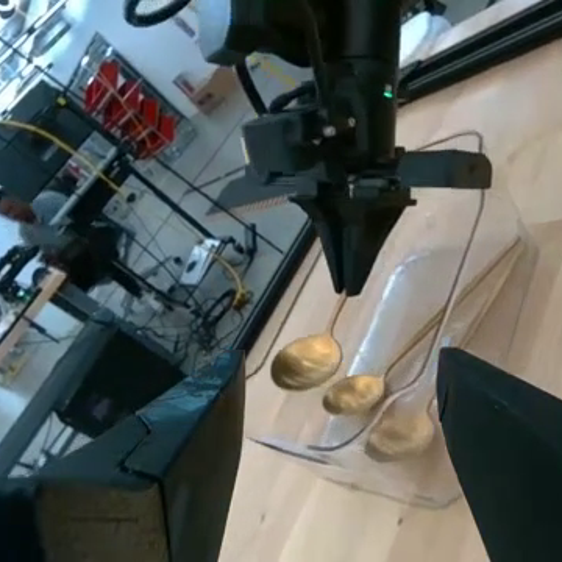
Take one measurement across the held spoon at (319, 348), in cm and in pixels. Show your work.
Actual size ≈ 2.9 cm
Edges: (308, 336), (337, 368)
Size in the image = sqrt((337 - 308)^2 + (368 - 336)^2) = 43 px
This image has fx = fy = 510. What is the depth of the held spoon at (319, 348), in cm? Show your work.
Distance from the camera = focal length * actual size / size in the image = 510 * 2.9 / 43 = 34.4 cm
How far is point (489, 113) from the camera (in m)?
0.575
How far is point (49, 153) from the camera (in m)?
2.611
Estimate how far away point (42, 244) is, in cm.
287.4
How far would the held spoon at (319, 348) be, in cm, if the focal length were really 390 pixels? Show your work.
Distance from the camera = focal length * actual size / size in the image = 390 * 2.9 / 43 = 26.3 cm
